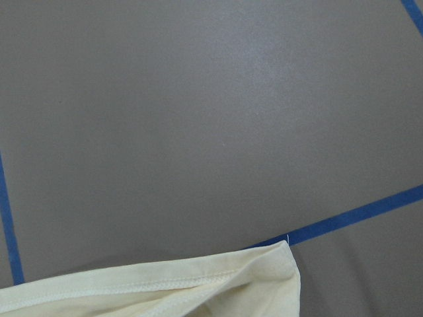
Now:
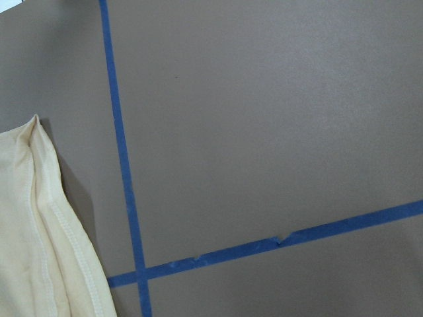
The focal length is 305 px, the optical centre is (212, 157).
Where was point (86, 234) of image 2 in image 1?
out of view
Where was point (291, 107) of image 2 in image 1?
[183, 135]
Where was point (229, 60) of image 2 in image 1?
[118, 82]
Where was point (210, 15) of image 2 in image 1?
[97, 30]
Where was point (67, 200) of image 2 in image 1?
out of view
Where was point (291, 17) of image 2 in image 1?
[181, 35]
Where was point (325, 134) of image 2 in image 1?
[216, 162]
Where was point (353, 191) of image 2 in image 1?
[244, 221]
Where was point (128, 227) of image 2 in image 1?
[12, 277]
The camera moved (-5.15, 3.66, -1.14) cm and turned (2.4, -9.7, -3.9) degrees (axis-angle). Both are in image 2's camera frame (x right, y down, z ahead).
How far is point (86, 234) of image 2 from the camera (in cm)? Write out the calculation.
Match in image 1: out of view, so can't triangulate
Depth ≈ 30.4 cm
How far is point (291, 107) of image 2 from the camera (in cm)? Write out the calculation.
Match in image 1: (183, 135)
Lens distortion: small
With the camera's turn undone = (183, 135) rotated by (-2.4, 9.7, 3.9) degrees = (236, 148)
Parallax in x = 236 - 291 = -55 px
Pixels from centre = 236 - 212 = 24 px
Depth = (focal length · move right - pixels from centre · move ahead) / parallax = (305 · (-5.15) - 24 · (-1.14)) / (-55) = (-1570.75 - (-27.36)) / (-55) = -1543.39 / (-55) = 28.1 cm
